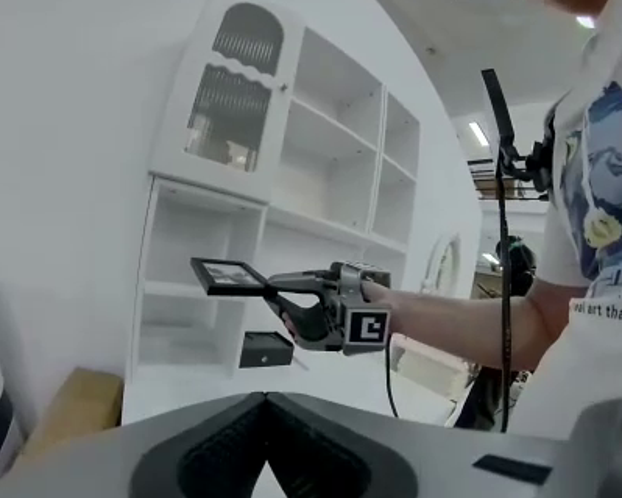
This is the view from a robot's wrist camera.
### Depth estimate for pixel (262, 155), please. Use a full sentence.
Relative to the camera, pixel (262, 155) sits at a depth of 0.560m.

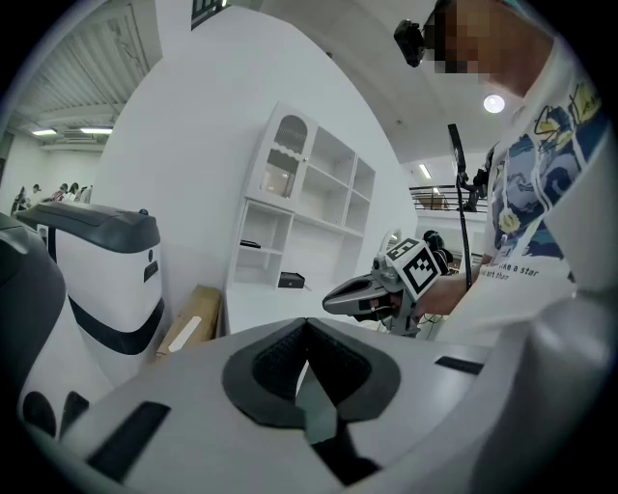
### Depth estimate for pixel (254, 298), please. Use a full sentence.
Relative to the camera, pixel (254, 298) sits at a depth of 0.706m.

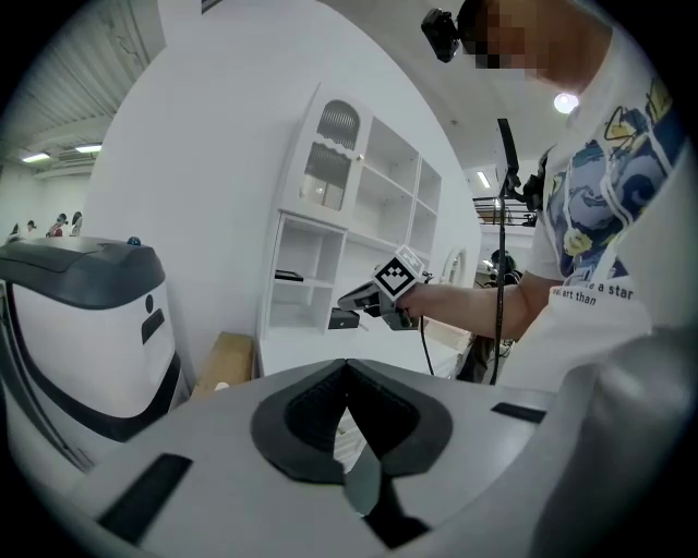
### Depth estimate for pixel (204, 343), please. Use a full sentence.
Relative to the camera, pixel (204, 343) sits at a depth of 0.658m.

